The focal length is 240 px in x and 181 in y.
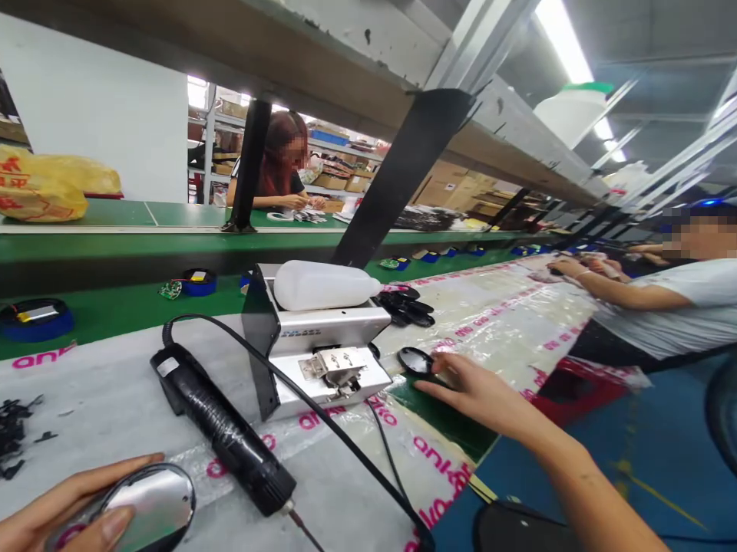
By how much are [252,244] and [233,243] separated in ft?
0.174

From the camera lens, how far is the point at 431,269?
1.043 meters

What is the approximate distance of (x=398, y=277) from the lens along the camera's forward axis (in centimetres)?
87.4

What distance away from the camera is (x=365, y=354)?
290 mm

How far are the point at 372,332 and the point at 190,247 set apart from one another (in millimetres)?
481

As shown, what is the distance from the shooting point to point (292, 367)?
0.228 meters

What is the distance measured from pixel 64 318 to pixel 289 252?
478mm

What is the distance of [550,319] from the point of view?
84.5 centimetres

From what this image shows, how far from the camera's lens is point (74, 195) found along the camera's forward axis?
35.7 cm

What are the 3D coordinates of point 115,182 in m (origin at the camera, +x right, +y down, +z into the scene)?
(-0.595, -0.305, 0.419)

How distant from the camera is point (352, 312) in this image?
25.2 cm

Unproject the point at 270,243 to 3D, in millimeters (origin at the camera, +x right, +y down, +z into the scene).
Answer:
(-265, -121, 624)

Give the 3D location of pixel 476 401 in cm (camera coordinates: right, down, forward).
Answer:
(11.7, 19.4, 33.8)

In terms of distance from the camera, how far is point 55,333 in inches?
7.37

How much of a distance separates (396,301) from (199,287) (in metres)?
0.401

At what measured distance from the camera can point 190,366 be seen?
0.208m

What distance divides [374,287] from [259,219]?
766 mm
